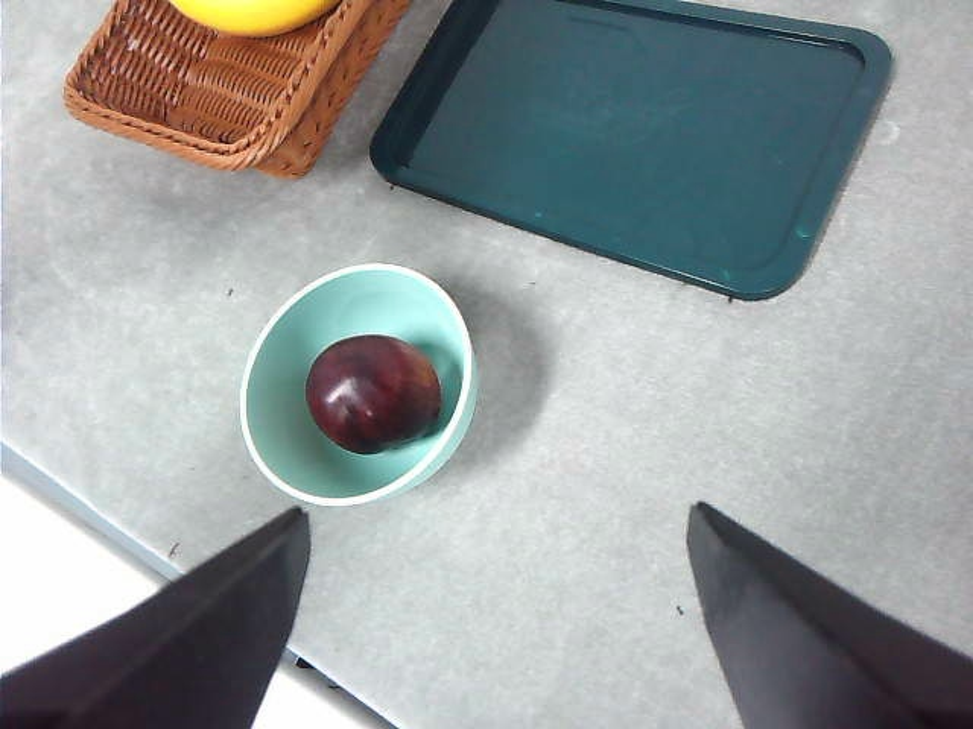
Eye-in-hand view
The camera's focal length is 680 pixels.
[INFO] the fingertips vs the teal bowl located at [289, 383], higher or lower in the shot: lower
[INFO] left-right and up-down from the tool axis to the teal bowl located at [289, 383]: left 11 cm, then down 7 cm
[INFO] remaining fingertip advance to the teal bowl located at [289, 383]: 23 cm
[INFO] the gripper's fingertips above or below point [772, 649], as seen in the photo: above
